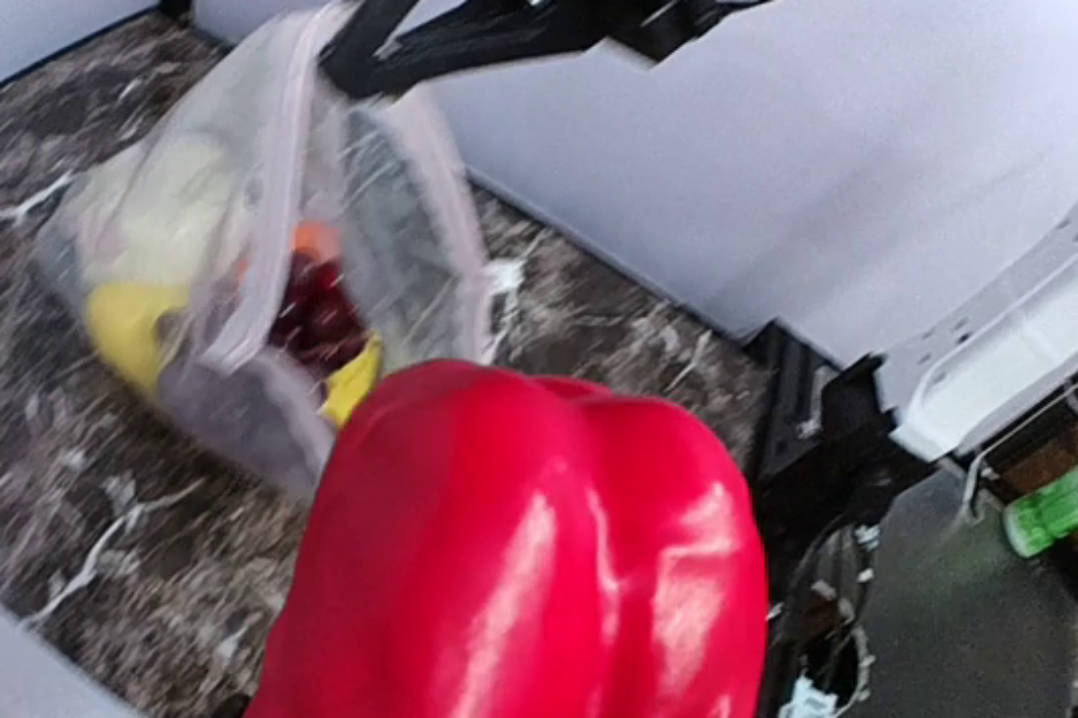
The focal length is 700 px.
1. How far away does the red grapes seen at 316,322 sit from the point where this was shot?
about 26.9 centimetres
